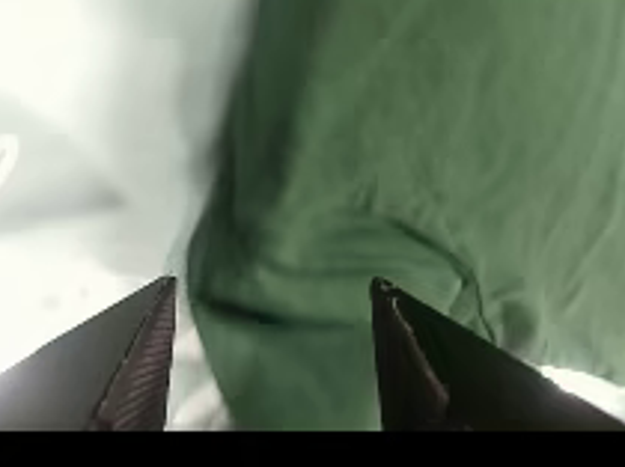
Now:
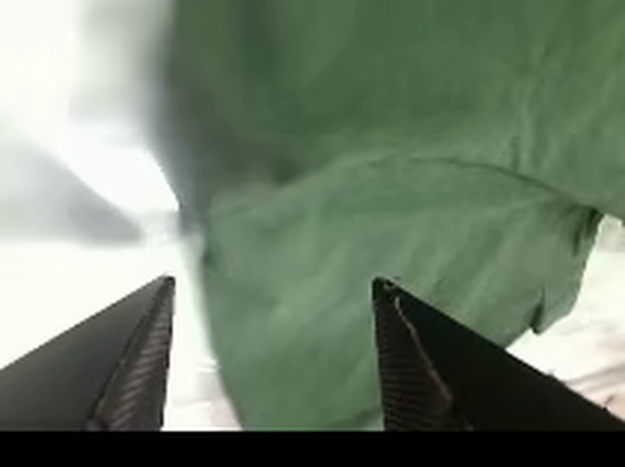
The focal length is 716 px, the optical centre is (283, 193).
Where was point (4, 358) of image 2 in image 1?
out of view
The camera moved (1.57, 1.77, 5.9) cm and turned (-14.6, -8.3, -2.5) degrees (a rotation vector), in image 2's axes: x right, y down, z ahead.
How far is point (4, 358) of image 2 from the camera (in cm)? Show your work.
Match in image 1: out of view, so can't triangulate
Depth by eye ≈ 18.3 cm
